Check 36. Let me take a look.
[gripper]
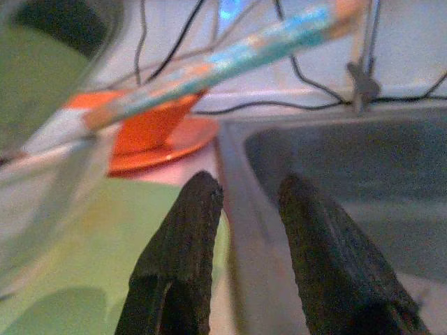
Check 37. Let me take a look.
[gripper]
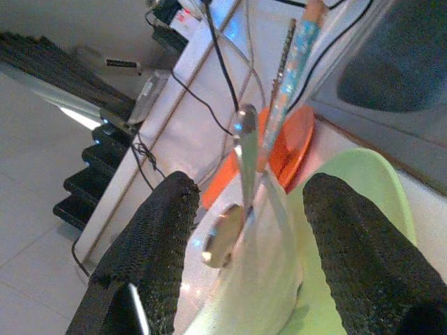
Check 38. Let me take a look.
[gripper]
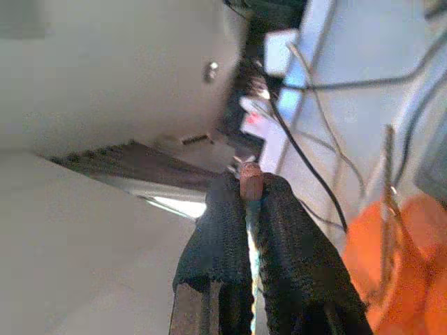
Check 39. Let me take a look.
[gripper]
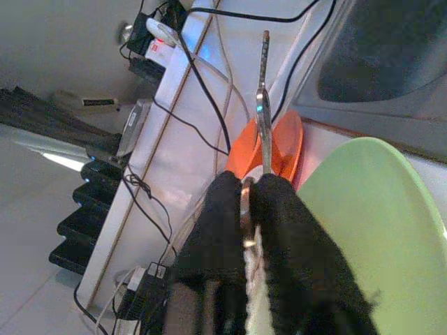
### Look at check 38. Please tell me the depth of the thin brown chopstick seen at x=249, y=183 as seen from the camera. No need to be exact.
The depth is 86 mm.

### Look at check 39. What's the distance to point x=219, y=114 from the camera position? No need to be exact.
Roughly 497 mm from the viewpoint.

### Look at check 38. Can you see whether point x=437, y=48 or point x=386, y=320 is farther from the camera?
The farther one is point x=437, y=48.

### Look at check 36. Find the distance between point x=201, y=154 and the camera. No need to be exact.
Estimated at 317 mm.

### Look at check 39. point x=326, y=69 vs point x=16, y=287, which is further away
Point x=16, y=287 is the farther one.

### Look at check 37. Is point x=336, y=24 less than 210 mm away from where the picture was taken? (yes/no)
No

